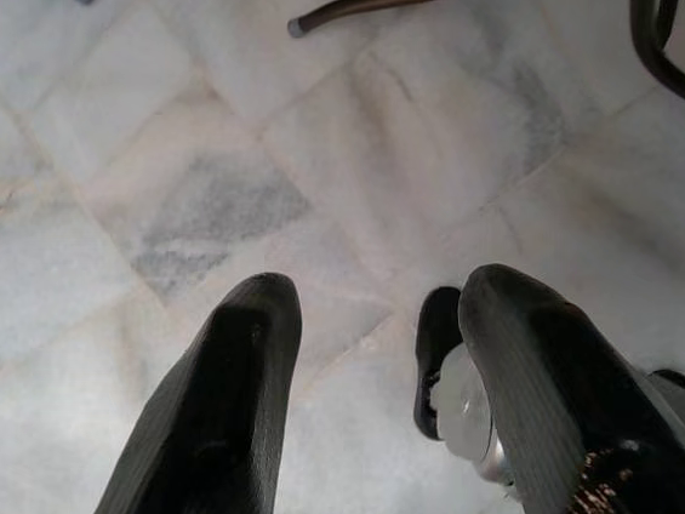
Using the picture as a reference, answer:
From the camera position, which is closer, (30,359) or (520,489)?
(520,489)

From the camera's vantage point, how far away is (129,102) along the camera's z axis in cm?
69.7

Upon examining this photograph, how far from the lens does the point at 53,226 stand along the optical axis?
692mm

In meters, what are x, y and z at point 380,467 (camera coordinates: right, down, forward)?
(0.049, 0.275, 0.643)

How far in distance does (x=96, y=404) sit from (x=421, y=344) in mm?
447

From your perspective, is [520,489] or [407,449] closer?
[520,489]

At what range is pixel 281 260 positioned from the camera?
66.8 centimetres

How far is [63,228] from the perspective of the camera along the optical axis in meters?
0.69

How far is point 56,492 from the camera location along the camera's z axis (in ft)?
2.19

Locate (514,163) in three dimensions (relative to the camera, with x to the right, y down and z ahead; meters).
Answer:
(0.232, -0.126, 0.659)

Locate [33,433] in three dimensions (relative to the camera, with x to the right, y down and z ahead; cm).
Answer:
(-42.4, 24.2, 67.5)

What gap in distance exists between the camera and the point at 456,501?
63.5cm

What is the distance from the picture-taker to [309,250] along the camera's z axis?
0.67 meters

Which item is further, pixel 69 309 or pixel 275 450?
pixel 69 309

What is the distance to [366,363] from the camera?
652mm

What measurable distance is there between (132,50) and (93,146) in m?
0.15

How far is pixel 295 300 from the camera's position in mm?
104

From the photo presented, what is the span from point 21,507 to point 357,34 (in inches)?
31.32

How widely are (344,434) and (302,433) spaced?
0.184 ft

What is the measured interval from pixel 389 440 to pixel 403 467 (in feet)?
0.12

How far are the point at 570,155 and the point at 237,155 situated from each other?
45.3 cm
